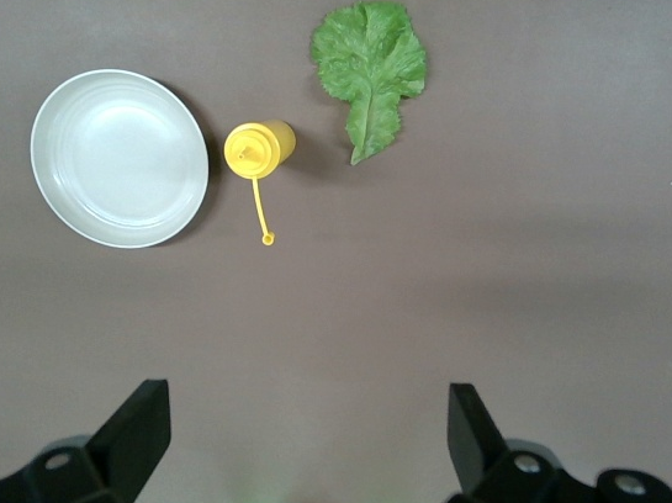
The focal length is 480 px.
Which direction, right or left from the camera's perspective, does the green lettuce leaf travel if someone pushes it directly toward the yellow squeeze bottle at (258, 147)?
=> left
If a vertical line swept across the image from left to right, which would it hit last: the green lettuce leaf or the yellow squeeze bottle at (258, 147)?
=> the green lettuce leaf
